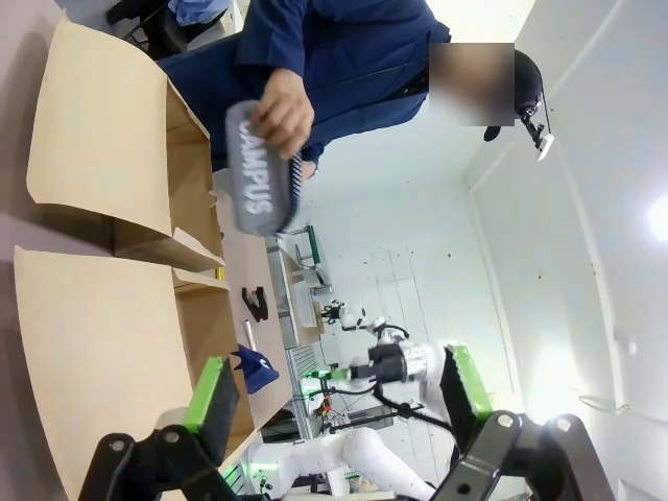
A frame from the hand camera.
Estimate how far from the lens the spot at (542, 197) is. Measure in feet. Approx. 7.9 feet
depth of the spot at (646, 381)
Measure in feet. Approx. 4.7 feet
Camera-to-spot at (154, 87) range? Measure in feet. Approx. 1.3 feet
